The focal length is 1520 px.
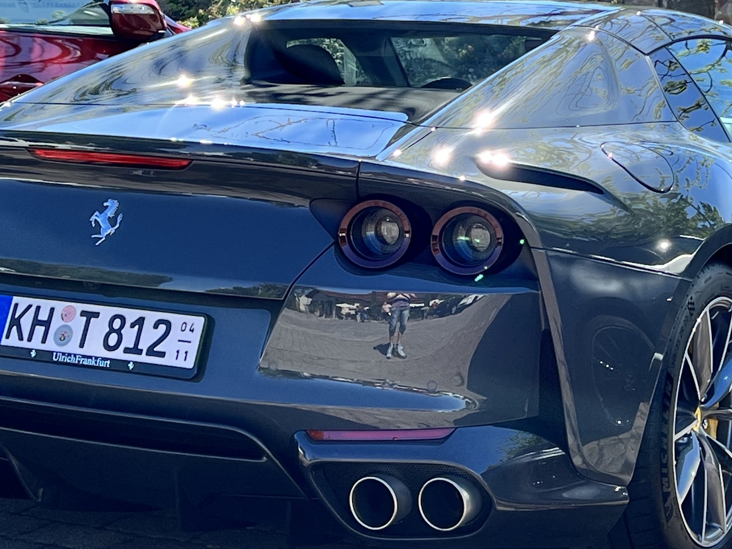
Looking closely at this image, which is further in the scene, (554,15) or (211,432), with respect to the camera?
(554,15)

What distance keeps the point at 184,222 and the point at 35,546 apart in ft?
4.10

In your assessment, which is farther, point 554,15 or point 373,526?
point 554,15

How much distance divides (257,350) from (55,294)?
20.7 inches

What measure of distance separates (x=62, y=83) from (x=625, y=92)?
5.05 feet

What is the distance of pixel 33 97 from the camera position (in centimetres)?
405

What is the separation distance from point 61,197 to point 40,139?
0.14 metres

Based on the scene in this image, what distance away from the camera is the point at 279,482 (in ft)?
10.5

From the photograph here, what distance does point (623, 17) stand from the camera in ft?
14.2

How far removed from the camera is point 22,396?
3410mm

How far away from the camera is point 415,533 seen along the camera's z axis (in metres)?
3.20

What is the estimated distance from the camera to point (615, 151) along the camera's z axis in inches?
144

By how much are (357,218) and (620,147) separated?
2.67 ft

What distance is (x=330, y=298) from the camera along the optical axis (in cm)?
318

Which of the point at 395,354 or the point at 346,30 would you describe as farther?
the point at 346,30

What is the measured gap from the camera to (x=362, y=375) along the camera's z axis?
3165mm

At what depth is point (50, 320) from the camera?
343 cm

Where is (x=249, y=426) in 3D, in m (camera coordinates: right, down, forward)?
(-0.24, 0.31, 3.19)

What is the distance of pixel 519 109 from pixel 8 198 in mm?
1218

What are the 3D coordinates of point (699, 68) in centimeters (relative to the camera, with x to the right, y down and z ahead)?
(100, -62, 446)

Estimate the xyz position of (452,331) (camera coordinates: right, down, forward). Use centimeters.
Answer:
(18, 12, 314)
